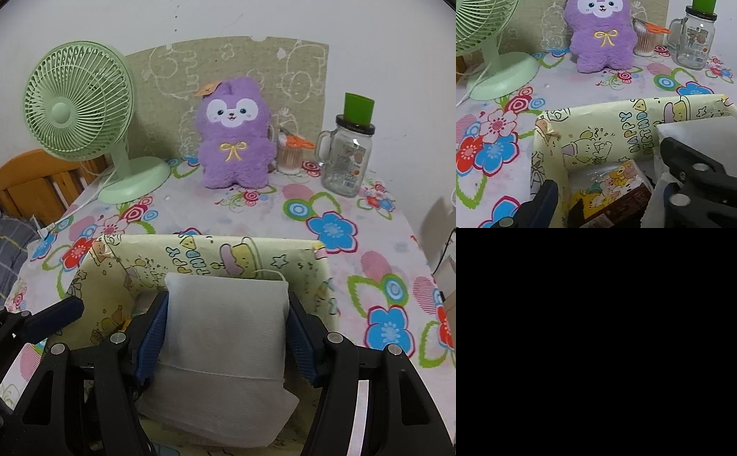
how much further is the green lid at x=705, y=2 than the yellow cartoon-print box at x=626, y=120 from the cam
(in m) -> approx. 0.139m
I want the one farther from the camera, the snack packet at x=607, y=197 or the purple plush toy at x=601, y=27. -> the purple plush toy
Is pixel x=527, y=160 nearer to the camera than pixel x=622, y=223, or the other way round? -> pixel x=622, y=223
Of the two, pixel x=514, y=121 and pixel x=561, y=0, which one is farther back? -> pixel x=561, y=0
